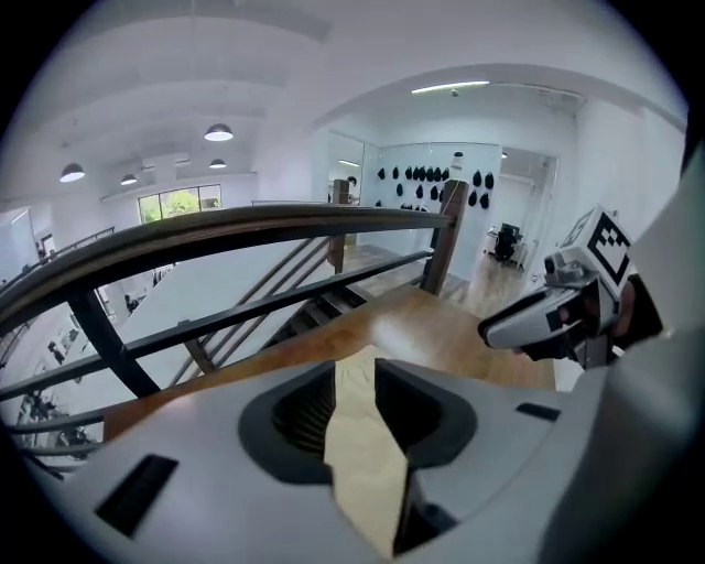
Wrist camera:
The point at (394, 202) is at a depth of 349.0 centimetres.
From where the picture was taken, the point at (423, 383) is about 6.6 centimetres away.
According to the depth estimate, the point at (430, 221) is 81.0 centimetres from the camera.
